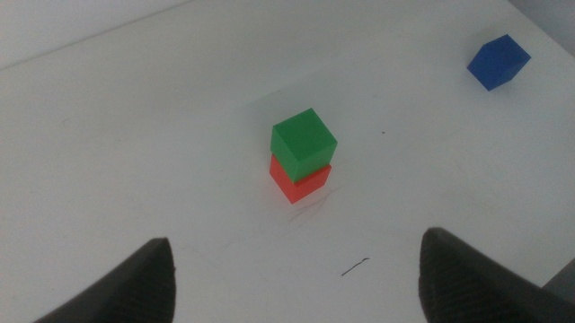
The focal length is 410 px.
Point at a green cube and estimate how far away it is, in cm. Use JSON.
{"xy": [304, 143], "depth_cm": 40.9}
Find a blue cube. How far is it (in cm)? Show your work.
Pixel: (499, 59)
Edges: (482, 46), (512, 77)
Span in pixels = √((512 - 482)² + (77 - 46)²) = 43 px
Physical span ≈ 6.3 cm
Distance from the camera = focal length · physical span / span in pixels = 410 · 6.3 / 43 = 60.1 cm
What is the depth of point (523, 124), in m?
0.574
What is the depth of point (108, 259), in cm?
44.8
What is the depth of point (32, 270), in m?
0.436
